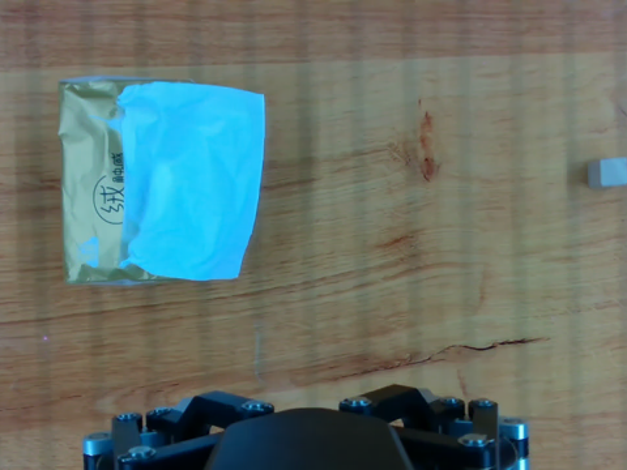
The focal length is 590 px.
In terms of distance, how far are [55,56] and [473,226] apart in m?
0.337

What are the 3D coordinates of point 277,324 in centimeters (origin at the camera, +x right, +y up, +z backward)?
(-2.7, -6.8, -44.6)

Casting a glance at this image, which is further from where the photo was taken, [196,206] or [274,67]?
[274,67]

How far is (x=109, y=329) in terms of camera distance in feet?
1.451

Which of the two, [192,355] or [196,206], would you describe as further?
[192,355]

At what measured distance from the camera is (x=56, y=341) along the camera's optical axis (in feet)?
1.447

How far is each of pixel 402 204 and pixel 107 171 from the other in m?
0.212

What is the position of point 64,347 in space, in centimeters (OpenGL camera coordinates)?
(-18.6, -8.5, -44.1)

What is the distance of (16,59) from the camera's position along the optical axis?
0.438 m

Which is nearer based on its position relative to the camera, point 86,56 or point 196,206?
point 196,206

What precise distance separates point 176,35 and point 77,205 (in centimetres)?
14.9

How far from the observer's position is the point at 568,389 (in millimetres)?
450

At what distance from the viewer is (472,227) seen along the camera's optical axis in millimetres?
449

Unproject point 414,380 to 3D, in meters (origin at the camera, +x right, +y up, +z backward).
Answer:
(0.077, -0.111, -0.447)

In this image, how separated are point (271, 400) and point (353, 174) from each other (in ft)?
0.597

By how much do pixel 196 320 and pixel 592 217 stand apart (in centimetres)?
31.0

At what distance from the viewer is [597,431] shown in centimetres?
45.1

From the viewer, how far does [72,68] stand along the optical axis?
0.440 metres

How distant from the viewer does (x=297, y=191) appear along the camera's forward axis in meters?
0.446

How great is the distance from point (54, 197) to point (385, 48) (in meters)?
0.272

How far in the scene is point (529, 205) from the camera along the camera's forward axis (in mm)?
449
